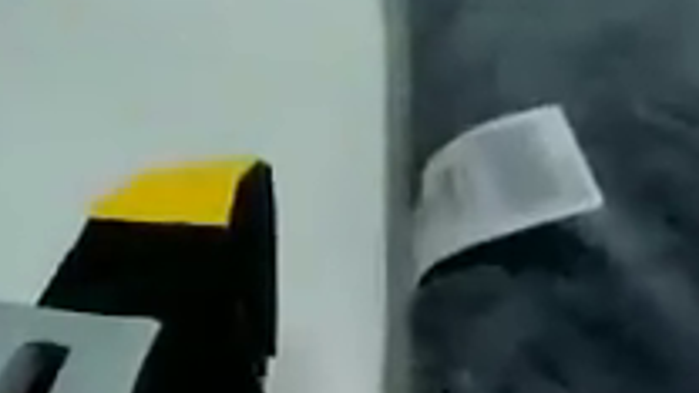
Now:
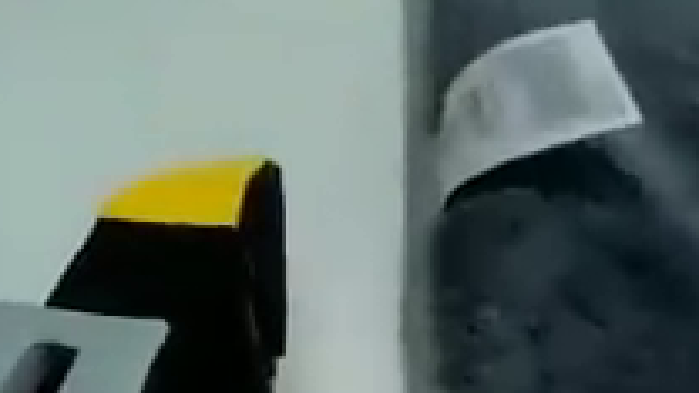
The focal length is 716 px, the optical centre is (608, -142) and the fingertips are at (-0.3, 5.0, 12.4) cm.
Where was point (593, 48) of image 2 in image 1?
[561, 133]
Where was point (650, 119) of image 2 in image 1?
[613, 200]
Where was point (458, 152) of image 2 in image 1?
[433, 231]
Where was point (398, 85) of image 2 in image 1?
[378, 145]
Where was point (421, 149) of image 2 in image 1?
[400, 217]
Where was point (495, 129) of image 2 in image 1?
[467, 210]
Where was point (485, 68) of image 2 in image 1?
[460, 150]
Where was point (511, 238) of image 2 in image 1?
[483, 309]
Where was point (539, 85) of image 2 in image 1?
[509, 169]
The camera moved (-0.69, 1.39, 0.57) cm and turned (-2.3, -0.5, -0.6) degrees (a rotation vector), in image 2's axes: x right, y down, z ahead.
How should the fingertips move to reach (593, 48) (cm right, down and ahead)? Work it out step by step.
Match in image 1: (561, 133)
Lens distortion: too large to triangulate
Depth by eye ≈ 14.8 cm
Right of the camera = (x − centre x) × depth / focal length = (593 − 608) × 14.8 / 716 = -0.3 cm
Down from the camera = (y − centre y) × depth / focal length = (48 − (-142)) × 14.8 / 716 = 3.9 cm
From the fingertips = (right, down, depth) − fingertips = (-0.3, 3.9, 14.8) − (-0.3, 5.0, 12.4) = (0.0, -1.1, 2.4) cm
Would the fingertips close on that exact spot? no
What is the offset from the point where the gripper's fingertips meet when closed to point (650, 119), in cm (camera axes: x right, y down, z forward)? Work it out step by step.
Match in image 1: (613, 200)
Lens distortion: too large to triangulate
Depth by eye ≈ 17.1 cm
Right of the camera ≈ 1.0 cm
Down from the camera ≈ 6.5 cm
From the fingertips = (right, down, depth) − fingertips = (1.0, 6.5, 17.1) − (-0.3, 5.0, 12.4) = (1.3, 1.5, 4.7) cm
Would the fingertips close on that exact spot? no
